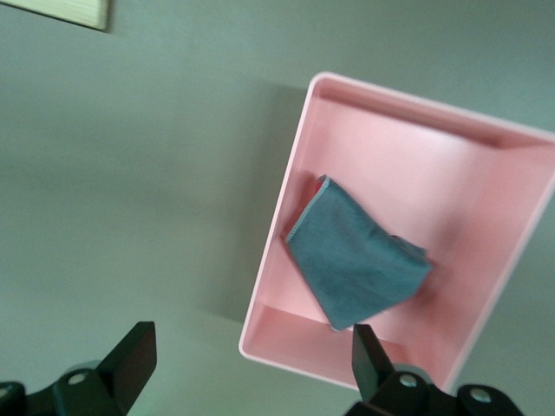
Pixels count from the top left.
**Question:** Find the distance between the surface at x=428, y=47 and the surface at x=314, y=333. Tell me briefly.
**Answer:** Close to 38.0 centimetres.

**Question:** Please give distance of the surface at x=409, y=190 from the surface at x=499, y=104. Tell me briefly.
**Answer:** 13.6 centimetres

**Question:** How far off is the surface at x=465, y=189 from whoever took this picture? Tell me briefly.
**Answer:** 40.8 centimetres from the camera.

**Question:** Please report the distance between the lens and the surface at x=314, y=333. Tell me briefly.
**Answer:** Approximately 45.8 centimetres.

